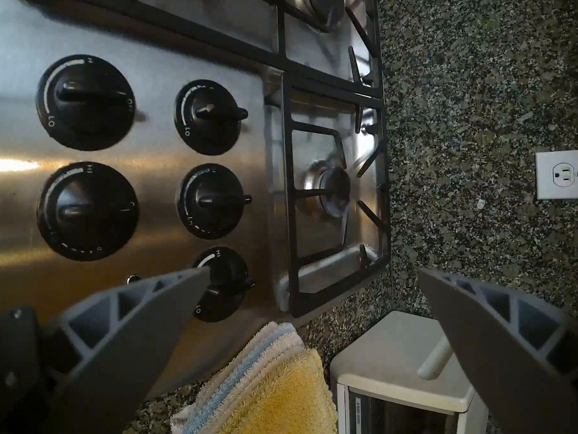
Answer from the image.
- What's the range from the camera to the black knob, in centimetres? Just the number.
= 19.5
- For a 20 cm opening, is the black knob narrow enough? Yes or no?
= yes
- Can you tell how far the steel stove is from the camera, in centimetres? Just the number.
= 16.2
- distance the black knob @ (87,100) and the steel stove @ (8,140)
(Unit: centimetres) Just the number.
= 5.8
